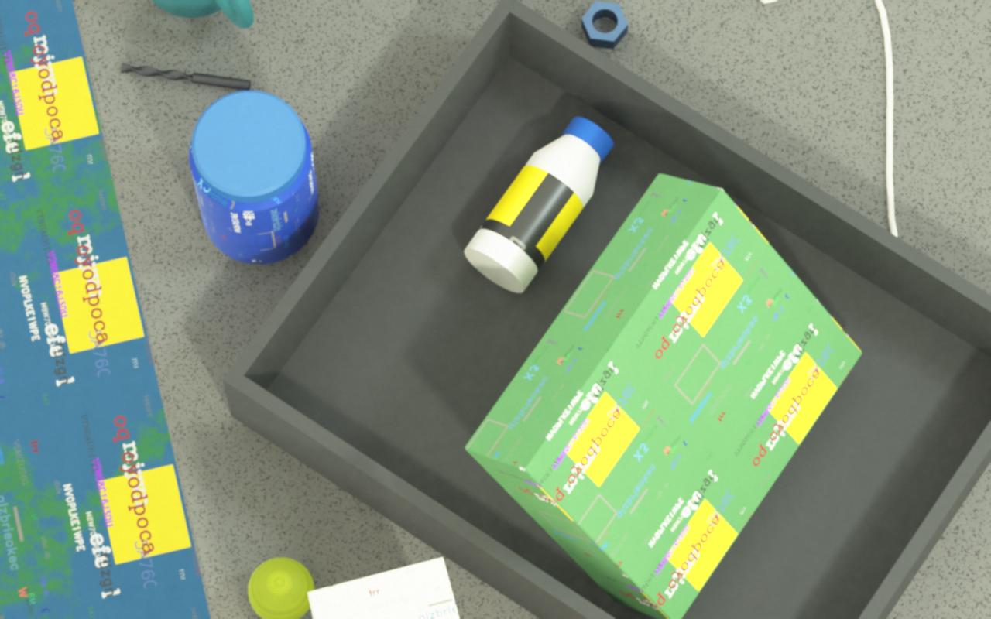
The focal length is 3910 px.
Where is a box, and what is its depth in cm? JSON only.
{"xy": [666, 398], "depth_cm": 227.1}
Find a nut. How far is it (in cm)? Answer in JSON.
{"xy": [605, 12], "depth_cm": 247.0}
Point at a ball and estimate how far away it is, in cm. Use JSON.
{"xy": [280, 589], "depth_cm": 232.0}
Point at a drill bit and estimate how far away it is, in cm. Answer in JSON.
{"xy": [192, 77], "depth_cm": 245.9}
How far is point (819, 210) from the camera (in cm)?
236.5
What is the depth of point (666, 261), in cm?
225.5
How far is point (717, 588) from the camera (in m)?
2.356
